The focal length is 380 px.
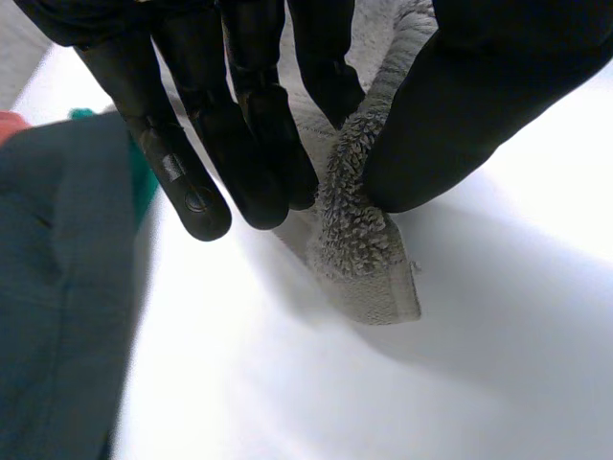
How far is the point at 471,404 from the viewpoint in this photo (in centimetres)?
15.4

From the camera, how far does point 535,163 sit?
0.592 ft

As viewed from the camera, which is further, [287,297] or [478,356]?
[287,297]

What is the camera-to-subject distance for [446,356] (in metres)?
0.165

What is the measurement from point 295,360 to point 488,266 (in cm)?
10.3

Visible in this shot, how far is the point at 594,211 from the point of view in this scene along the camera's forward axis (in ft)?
0.541

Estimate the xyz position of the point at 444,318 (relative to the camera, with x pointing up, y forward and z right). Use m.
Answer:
(-0.039, 0.171, 0.063)

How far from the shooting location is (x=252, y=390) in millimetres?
193

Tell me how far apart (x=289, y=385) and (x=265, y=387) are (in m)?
0.013

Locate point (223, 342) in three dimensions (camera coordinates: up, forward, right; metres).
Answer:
(-0.061, 0.208, -0.046)

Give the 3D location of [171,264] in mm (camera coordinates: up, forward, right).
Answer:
(-20, 239, -86)

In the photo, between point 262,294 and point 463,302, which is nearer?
point 463,302

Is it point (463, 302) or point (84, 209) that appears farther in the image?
point (84, 209)

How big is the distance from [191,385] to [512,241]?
0.180m

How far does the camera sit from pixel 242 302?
0.214m

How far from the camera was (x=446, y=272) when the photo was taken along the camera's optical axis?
0.583 ft

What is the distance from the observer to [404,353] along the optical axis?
17.0 centimetres

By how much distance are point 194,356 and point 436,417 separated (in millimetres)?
130

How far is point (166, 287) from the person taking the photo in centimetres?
23.4

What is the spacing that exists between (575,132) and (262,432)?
21.0cm

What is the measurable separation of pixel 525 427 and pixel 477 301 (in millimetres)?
52
